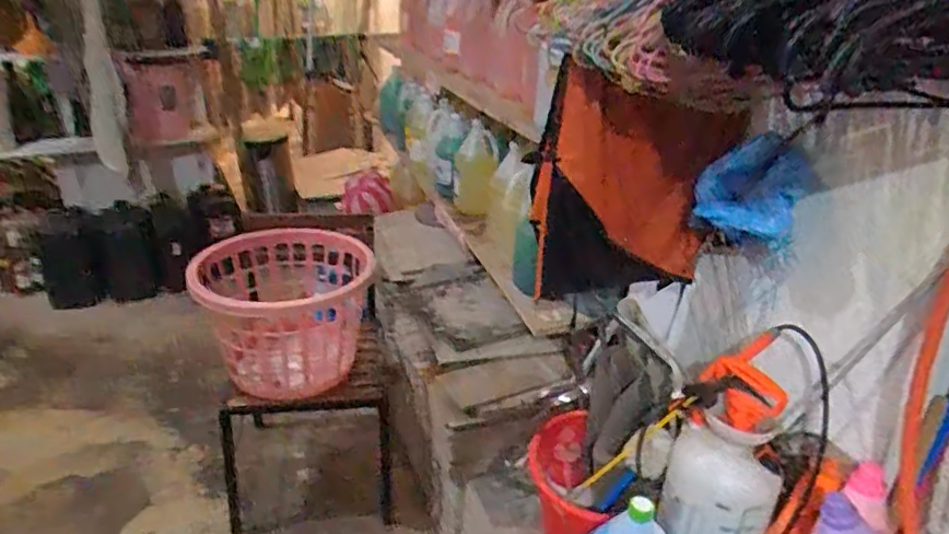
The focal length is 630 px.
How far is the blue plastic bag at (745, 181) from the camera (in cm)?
106.3
